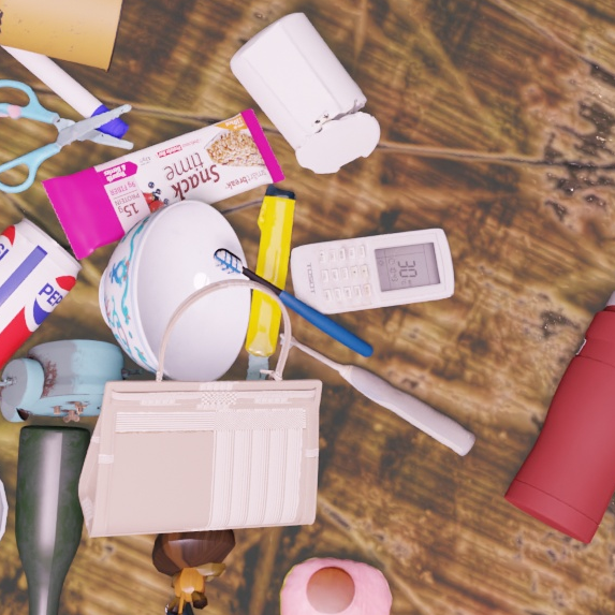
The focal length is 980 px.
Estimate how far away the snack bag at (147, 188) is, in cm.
81.3
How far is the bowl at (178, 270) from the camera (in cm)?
78.0
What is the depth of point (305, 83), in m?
0.78
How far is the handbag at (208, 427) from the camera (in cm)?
72.8
